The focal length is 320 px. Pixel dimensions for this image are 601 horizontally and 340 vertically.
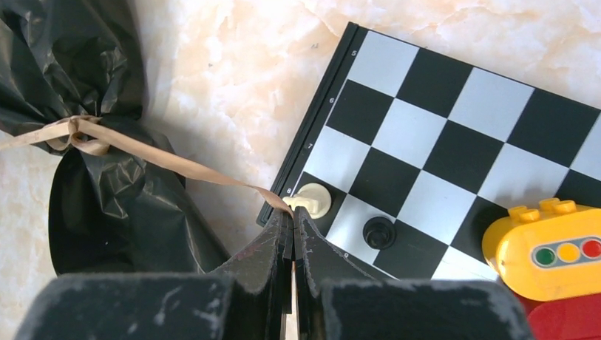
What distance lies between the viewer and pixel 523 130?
188 mm

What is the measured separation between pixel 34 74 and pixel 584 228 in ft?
1.306

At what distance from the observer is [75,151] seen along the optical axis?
0.270 m

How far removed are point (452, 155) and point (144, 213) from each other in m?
0.219

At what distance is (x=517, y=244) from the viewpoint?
0.160m

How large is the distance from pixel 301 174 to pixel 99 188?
17.2 cm

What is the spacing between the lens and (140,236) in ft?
0.803

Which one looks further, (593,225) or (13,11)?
(13,11)

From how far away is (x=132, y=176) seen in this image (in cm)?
25.4

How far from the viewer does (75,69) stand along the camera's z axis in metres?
0.267

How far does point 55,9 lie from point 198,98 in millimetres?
129

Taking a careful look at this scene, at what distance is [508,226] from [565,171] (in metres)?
0.053

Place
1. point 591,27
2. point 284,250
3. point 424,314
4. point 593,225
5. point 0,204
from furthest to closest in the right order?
point 0,204 → point 591,27 → point 593,225 → point 284,250 → point 424,314

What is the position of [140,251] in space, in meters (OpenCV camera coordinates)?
(-0.126, 0.064, 0.250)

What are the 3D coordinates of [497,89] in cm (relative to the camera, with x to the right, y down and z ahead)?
(12.0, -4.9, 19.2)

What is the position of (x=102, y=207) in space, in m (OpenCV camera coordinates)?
(-0.168, 0.032, 0.269)

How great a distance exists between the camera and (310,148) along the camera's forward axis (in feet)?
0.748

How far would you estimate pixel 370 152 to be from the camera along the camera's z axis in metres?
0.215

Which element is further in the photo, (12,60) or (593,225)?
(12,60)

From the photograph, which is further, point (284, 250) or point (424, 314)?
point (284, 250)

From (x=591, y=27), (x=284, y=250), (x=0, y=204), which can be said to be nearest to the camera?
(x=284, y=250)

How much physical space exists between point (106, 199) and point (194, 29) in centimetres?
17.5

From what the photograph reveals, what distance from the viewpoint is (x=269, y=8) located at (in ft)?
0.922
